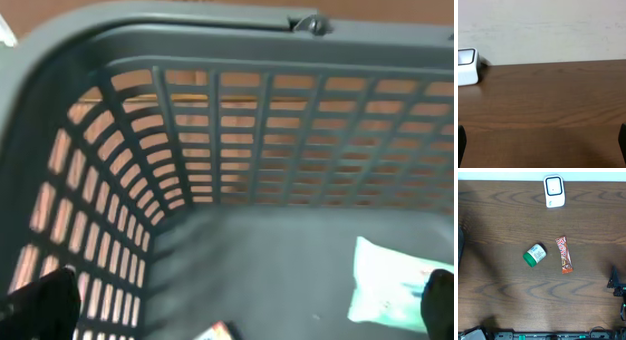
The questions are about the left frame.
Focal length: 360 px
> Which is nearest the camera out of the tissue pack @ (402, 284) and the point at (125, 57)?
the point at (125, 57)
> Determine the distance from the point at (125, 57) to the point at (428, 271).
35.8 centimetres
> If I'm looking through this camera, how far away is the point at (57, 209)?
21.9 centimetres
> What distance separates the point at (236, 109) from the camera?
26.9 centimetres
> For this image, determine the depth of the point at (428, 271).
37.0 centimetres
